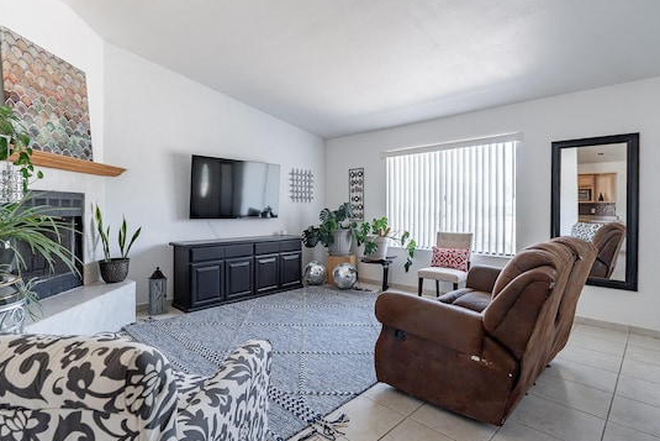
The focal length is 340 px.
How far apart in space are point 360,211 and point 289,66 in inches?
106

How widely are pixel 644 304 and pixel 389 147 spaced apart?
332 centimetres

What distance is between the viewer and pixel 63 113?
2822 mm

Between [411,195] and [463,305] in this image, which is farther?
[411,195]

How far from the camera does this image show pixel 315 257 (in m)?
5.82

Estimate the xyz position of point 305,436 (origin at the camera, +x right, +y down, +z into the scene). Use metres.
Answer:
(-0.14, 1.12, 1.79)

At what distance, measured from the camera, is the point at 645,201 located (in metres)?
3.40

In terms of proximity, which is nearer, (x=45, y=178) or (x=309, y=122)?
(x=45, y=178)

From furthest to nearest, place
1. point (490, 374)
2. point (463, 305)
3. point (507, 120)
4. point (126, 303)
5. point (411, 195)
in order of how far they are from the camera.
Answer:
point (411, 195) → point (507, 120) → point (126, 303) → point (463, 305) → point (490, 374)

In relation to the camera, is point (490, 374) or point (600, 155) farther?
point (600, 155)

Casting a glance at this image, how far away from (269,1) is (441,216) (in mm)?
3408

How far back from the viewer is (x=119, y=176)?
3535 millimetres

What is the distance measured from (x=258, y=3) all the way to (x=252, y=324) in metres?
2.89

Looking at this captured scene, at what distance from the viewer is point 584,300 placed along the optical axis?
12.3 ft

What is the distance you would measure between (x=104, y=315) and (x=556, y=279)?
11.0 feet

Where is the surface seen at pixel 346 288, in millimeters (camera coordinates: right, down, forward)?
(212, 974, 4956)

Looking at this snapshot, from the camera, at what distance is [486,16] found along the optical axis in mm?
2527

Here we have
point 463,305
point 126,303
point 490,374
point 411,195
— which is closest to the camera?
point 490,374

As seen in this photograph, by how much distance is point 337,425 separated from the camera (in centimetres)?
190

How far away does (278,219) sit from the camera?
5271 mm

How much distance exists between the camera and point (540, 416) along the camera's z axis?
2.05 m

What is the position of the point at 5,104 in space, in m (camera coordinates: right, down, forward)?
(-2.43, -0.87, 2.35)

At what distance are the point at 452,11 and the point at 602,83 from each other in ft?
6.62
